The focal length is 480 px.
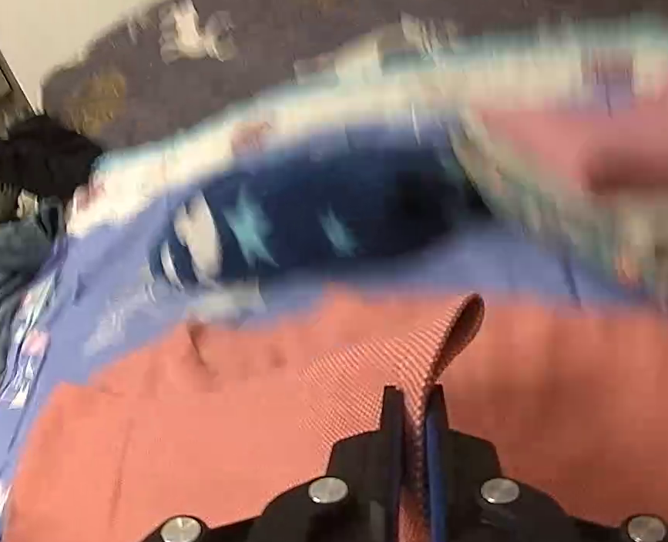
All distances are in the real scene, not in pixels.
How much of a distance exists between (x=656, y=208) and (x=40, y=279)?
101.4 centimetres

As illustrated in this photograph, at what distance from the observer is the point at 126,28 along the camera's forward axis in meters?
1.16

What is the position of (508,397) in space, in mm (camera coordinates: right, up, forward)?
(73, -54, 185)

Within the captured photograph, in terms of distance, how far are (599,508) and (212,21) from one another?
1.22 metres

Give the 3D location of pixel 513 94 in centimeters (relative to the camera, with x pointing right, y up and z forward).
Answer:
(23.9, 24.5, 58.3)

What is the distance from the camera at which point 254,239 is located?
357 mm

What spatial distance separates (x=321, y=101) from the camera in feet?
2.38

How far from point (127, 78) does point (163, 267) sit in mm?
951

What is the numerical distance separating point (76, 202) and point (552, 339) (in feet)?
3.72

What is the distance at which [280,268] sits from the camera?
349 millimetres

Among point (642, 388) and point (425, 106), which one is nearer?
point (642, 388)

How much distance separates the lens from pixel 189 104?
3.398ft

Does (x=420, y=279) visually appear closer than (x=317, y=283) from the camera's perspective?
Yes

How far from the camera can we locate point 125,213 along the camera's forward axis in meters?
0.85

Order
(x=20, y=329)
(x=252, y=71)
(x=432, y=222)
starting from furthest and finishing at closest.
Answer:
1. (x=252, y=71)
2. (x=20, y=329)
3. (x=432, y=222)

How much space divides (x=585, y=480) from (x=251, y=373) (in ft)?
0.61

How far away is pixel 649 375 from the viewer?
157 mm

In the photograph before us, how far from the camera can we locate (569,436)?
0.522ft

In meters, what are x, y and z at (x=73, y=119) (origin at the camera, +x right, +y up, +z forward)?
(-0.817, 0.455, 1.249)

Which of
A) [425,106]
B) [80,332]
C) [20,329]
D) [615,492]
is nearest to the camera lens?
[615,492]

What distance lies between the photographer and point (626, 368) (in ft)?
0.54

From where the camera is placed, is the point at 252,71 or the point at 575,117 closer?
the point at 575,117

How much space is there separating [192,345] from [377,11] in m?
0.82
